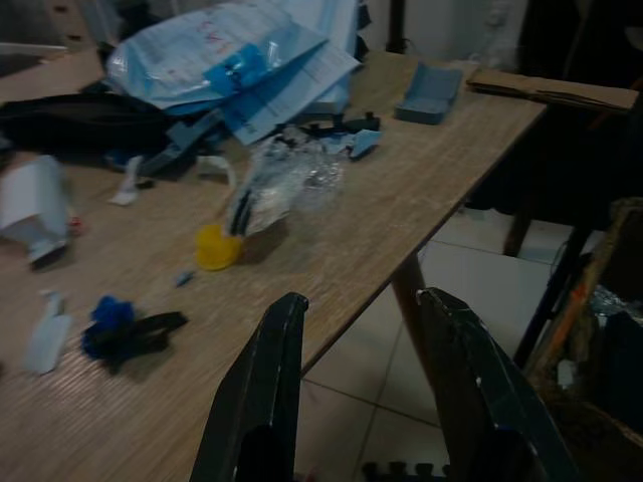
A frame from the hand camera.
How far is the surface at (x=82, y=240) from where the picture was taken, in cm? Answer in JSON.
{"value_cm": 32.4}
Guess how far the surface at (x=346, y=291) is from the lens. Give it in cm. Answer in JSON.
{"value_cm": 25.8}
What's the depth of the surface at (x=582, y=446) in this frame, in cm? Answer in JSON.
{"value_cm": 36.3}
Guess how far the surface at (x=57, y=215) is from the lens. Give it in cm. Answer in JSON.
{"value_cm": 33.2}
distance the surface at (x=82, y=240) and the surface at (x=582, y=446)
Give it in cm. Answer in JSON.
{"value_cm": 44.8}
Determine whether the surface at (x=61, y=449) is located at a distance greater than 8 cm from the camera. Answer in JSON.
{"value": true}
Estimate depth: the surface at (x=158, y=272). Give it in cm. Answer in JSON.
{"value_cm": 29.0}
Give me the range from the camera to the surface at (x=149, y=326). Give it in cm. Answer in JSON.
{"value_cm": 25.2}
